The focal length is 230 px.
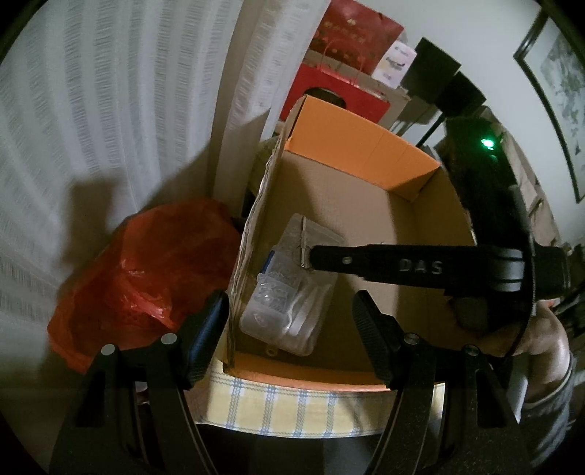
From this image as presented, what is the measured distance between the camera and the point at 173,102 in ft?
0.689

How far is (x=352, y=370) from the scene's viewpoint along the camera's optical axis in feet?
0.603

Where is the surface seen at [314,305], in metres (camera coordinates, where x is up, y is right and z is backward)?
(-0.061, 0.021, -0.190)

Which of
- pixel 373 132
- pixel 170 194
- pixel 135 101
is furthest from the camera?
pixel 170 194

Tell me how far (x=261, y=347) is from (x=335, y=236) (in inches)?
5.13

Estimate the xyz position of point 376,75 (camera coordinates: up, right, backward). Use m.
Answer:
(0.485, 0.260, -0.525)

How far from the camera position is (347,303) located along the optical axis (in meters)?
0.221

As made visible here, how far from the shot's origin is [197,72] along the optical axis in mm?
184

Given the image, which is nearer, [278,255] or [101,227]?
[278,255]

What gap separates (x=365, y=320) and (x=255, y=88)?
0.864ft

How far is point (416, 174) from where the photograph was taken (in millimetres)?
309

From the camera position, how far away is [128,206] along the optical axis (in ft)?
0.931

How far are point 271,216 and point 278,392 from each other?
177mm

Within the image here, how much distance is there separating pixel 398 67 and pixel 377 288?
2.165ft

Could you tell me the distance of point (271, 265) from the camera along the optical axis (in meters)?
0.194

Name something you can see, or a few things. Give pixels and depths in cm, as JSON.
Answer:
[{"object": "open cardboard box", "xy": [421, 227], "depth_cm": 31.5}, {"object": "red plastic bag", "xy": [146, 270], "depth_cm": 24.9}, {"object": "checked yellow cloth", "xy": [293, 406], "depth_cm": 15.3}]

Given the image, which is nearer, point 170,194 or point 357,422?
point 357,422

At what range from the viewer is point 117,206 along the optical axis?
0.852 ft
